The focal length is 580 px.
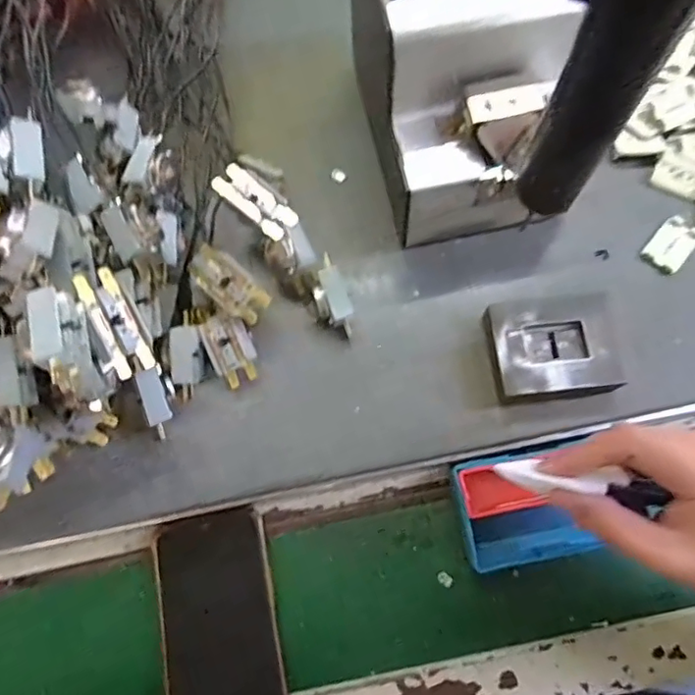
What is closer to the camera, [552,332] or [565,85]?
[565,85]

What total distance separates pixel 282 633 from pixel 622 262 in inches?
14.01

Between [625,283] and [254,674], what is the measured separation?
1.211 ft

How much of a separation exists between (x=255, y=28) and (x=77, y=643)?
1.719 feet

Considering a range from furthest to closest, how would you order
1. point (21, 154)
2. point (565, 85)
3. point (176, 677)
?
point (176, 677), point (21, 154), point (565, 85)

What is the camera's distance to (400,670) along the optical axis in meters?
0.379

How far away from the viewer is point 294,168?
49.3cm

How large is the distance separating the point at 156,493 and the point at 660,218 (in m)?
0.411

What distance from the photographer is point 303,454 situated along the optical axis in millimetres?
416

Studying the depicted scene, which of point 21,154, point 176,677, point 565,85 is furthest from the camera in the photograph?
point 176,677

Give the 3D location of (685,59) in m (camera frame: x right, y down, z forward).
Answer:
(0.267, -0.227, 0.454)

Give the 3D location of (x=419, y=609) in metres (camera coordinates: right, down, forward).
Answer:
(0.049, 0.179, 0.393)

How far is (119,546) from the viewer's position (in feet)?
1.328

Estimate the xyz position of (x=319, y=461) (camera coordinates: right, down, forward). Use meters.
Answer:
(-0.020, 0.083, 0.416)

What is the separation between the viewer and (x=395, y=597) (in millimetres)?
397

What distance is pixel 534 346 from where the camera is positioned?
0.393 m

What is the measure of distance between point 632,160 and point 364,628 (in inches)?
15.62

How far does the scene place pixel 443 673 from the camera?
1.240 feet

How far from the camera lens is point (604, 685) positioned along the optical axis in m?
0.373

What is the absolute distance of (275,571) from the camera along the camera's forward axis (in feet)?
1.308

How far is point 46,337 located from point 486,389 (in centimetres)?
27.3
